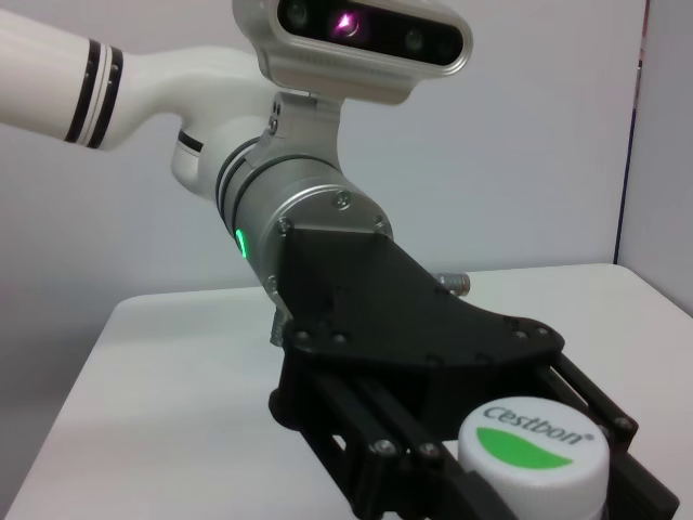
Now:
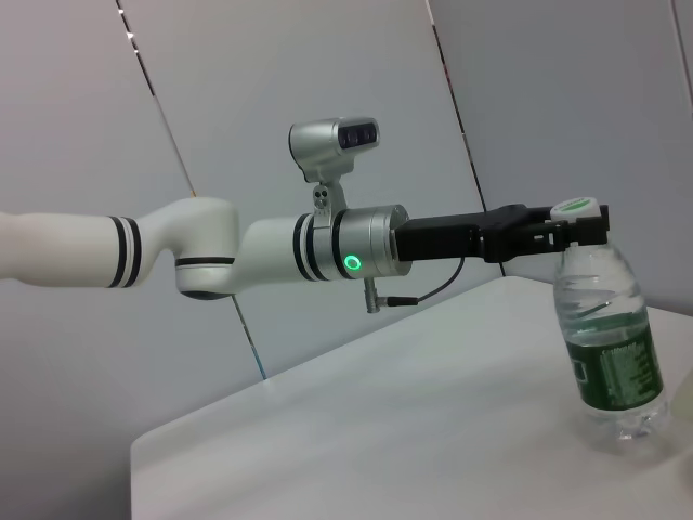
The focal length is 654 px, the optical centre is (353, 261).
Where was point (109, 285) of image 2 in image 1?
[65, 138]
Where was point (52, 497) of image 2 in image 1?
[22, 327]
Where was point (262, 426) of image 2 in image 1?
[252, 347]
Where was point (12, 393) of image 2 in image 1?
[1, 204]
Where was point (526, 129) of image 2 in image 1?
out of view
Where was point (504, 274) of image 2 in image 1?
[615, 261]
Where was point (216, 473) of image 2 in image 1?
[174, 388]
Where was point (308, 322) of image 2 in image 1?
hidden
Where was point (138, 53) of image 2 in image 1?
out of view
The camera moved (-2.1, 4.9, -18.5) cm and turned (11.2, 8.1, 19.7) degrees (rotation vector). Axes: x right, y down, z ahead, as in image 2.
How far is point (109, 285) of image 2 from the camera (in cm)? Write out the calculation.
In image 1: (65, 138)
Lens distortion: small
Corrected for the turn = (65, 138) rotated by (-11.2, -8.1, -19.7) degrees = (-56, 389)
Disparity in x = -56 − 109 = -165 px
Pixels from centre = -56 − 353 = -409 px
Depth = (focal length × move right − pixels from centre × move ahead) ÷ disparity = (654 × (-2.1) − (-409) × (-18.5)) ÷ (-165) = (-1373.4 − 7566.5) ÷ (-165) = -8939.9 ÷ (-165) = 54.2 cm
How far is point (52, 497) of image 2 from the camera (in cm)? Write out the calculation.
In image 1: (22, 327)
Lens distortion: small
Corrected for the turn = (22, 327) rotated by (-11.2, -8.1, -19.7) degrees = (-54, 614)
Disparity in y = 614 − 497 = 117 px
Pixels from centre = 614 − 261 = 353 px
Depth = (focal length × move down − pixels from centre × move ahead) ÷ disparity = (654 × 4.9 − 353 × (-18.5)) ÷ 117 = (3204.6 − (-6530.5)) ÷ 117 = 9735.1 ÷ 117 = 83.2 cm
